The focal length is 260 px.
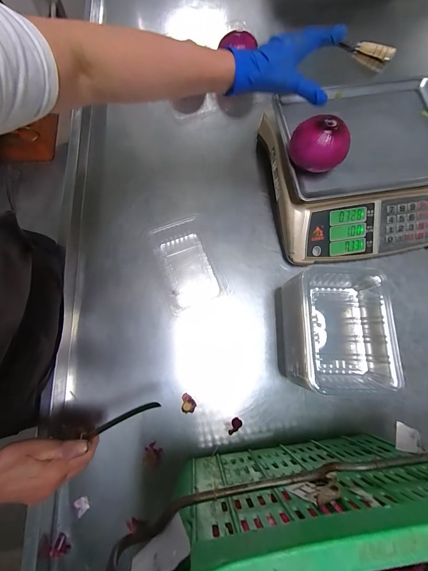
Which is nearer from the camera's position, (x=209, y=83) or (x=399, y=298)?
(x=209, y=83)

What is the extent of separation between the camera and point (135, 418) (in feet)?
1.620

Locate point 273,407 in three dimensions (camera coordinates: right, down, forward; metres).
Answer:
(0.108, 0.222, 0.516)

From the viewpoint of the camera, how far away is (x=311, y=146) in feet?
1.429

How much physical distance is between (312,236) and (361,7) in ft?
3.192

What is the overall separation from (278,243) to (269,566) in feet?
1.589

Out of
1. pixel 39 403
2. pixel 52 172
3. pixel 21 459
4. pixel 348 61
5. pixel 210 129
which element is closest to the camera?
pixel 21 459

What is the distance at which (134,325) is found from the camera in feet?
1.748

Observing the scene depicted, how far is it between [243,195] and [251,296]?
237 millimetres

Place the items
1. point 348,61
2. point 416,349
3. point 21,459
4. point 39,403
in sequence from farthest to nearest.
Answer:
point 348,61
point 416,349
point 39,403
point 21,459

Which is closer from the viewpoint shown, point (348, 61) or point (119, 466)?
point (119, 466)

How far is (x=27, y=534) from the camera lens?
0.413 meters

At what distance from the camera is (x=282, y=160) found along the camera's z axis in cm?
52.0

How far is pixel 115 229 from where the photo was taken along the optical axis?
0.557m

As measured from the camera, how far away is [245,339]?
1.744 feet

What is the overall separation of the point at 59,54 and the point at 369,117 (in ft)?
1.881

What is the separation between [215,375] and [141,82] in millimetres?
480

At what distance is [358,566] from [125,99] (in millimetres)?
495

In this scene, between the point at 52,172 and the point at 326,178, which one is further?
the point at 52,172

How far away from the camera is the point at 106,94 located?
30.8 centimetres

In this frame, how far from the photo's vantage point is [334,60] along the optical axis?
73.7 centimetres

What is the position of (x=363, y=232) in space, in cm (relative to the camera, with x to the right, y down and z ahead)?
(29.6, -10.8, 54.0)

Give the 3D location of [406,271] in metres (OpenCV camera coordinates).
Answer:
(0.409, -0.033, 0.590)
